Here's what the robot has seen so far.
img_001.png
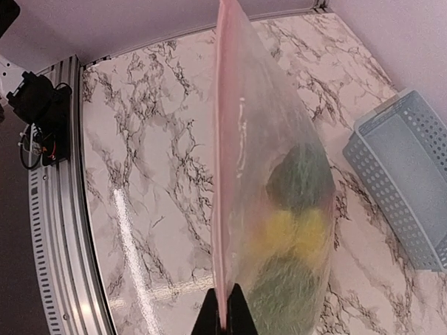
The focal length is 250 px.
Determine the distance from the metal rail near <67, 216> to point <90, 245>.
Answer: 7.6 cm
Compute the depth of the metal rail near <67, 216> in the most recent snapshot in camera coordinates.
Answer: 40.0 cm
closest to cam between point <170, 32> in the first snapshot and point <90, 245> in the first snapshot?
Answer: Point <90, 245> in the first snapshot
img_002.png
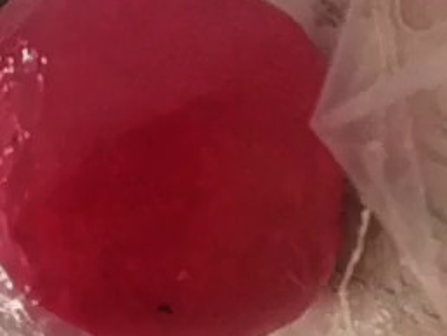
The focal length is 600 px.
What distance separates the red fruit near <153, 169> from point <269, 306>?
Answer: 3.1 cm
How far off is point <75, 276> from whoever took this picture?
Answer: 8.9 cm
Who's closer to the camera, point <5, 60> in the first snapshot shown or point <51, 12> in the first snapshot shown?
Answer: Point <5, 60> in the first snapshot shown
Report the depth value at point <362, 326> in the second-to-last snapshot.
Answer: 32.2 cm
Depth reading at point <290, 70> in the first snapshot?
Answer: 50.8 cm
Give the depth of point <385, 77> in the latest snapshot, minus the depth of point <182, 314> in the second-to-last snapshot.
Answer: -24.0 cm
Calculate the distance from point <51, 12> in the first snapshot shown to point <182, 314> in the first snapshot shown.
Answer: 67.6 cm
